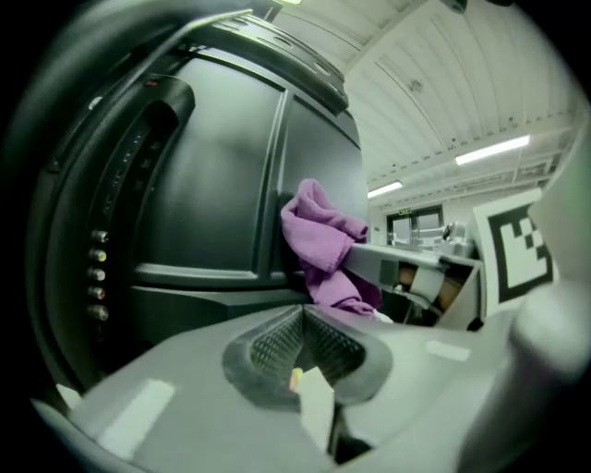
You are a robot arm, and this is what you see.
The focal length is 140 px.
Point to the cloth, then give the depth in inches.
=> column 324, row 245, 5 inches
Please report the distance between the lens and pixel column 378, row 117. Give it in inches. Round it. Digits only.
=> 52
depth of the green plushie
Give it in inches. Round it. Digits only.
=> no green plushie in this image
